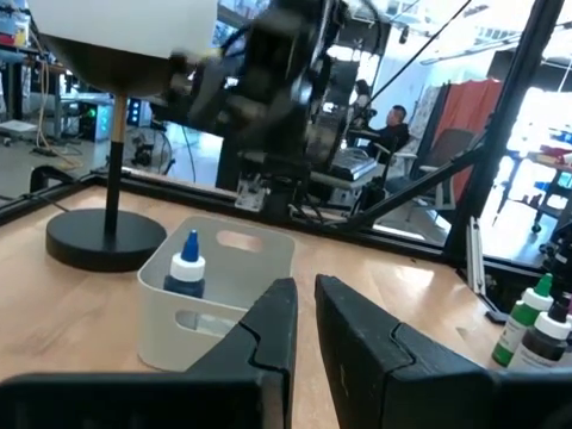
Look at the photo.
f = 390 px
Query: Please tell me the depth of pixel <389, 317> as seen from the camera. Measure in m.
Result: Roughly 0.079 meters from the viewpoint.
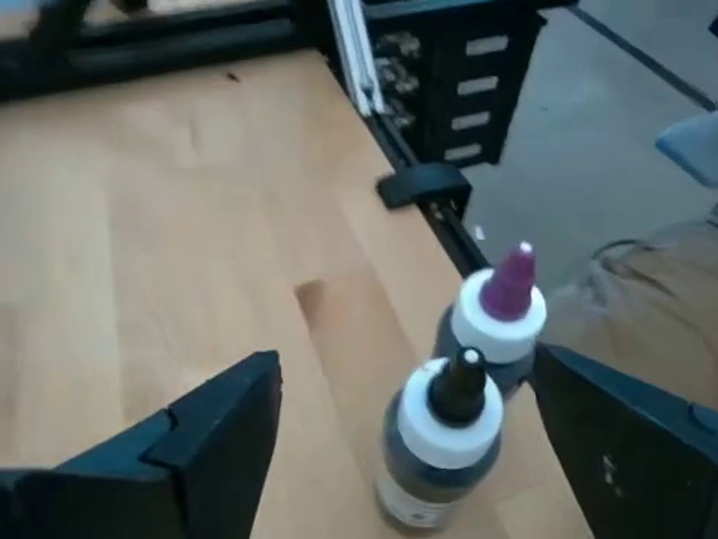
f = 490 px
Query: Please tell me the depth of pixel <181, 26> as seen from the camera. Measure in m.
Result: Roughly 0.417 meters from the viewpoint.
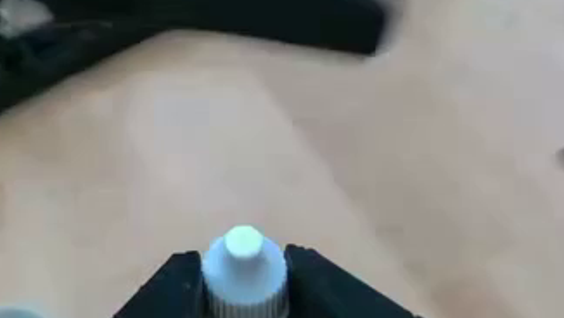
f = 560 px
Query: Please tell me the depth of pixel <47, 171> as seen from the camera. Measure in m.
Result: Roughly 0.363 meters from the viewpoint.
